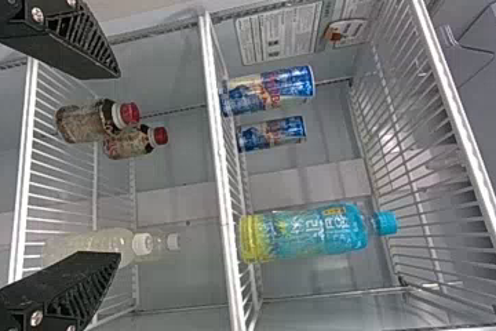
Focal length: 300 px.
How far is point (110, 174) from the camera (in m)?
0.74
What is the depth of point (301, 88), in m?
0.41
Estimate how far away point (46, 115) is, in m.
0.49
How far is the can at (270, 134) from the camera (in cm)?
55.2
